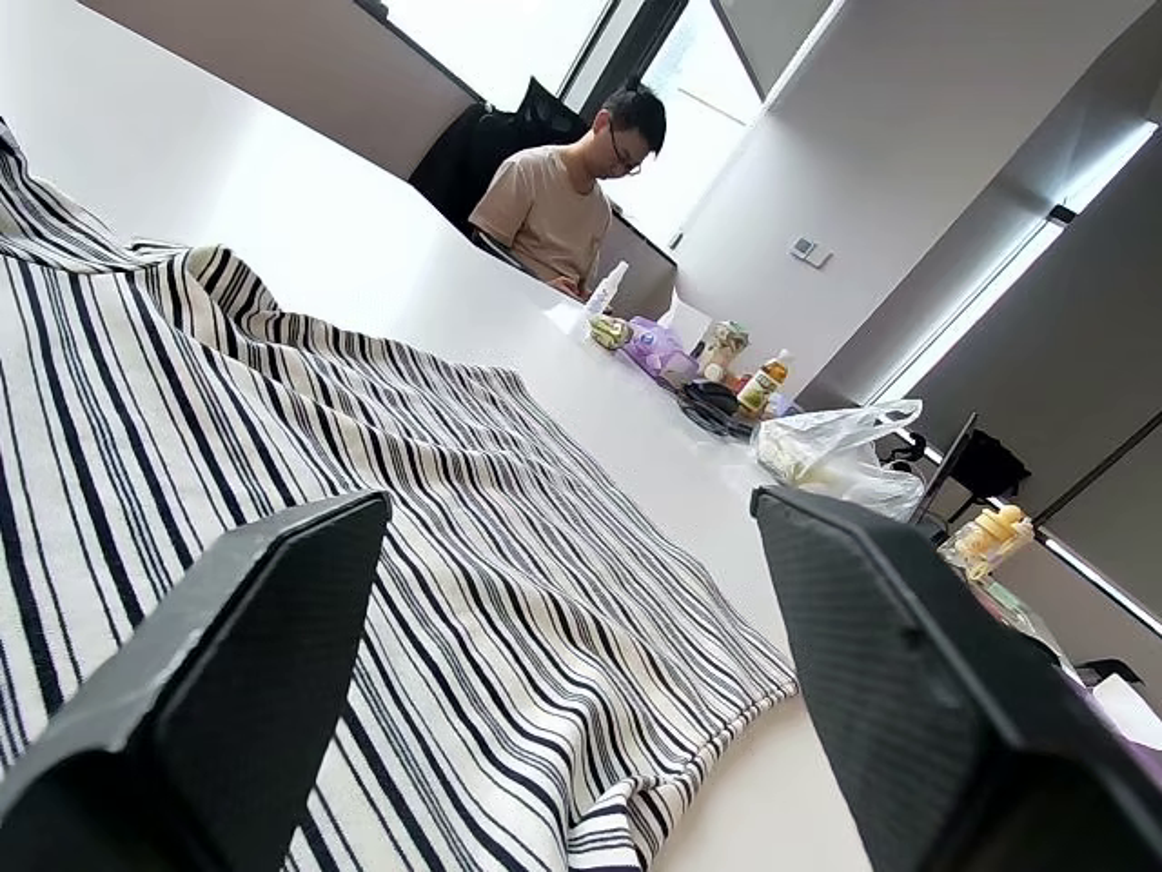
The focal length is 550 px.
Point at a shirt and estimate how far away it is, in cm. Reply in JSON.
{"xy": [534, 213], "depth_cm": 162.4}
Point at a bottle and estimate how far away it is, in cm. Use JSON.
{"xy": [768, 380], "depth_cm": 116.1}
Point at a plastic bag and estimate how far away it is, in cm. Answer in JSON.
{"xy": [821, 453], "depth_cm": 86.3}
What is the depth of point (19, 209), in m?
0.228
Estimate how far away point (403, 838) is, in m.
0.134
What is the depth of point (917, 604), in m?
0.060
